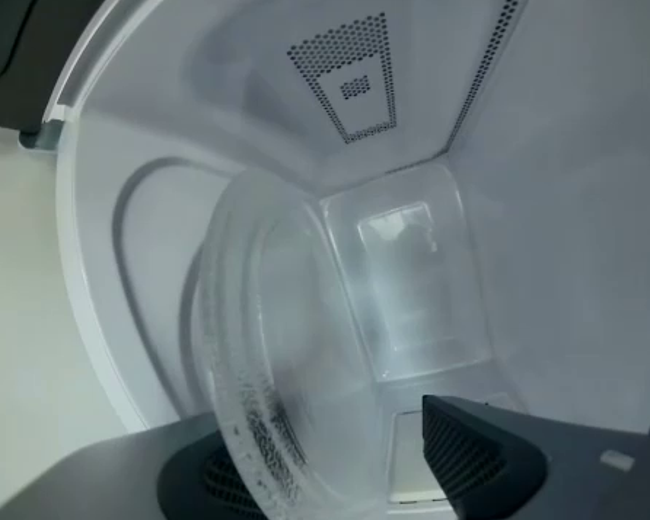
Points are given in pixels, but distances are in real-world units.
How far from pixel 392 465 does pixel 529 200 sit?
23.7 centimetres

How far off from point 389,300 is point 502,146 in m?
0.213

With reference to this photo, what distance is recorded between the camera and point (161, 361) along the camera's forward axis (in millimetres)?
69

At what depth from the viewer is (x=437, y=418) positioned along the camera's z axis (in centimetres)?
6.2

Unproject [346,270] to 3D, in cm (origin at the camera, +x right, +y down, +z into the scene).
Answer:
(2.8, 1.3, 29.2)

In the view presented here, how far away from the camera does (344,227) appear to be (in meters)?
0.291

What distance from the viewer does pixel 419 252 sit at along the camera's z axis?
0.261 m

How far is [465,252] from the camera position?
23.8cm

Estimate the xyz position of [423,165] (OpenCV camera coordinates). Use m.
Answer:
(0.114, -0.118, 0.244)

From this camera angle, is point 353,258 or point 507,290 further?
point 353,258

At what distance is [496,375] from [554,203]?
0.212m

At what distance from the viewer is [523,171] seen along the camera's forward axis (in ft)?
0.331

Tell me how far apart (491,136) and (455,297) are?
191mm

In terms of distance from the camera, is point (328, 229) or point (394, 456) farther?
point (328, 229)

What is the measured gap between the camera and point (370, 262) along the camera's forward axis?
28.4 centimetres

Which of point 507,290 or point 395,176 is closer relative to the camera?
point 507,290

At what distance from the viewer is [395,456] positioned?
145 mm
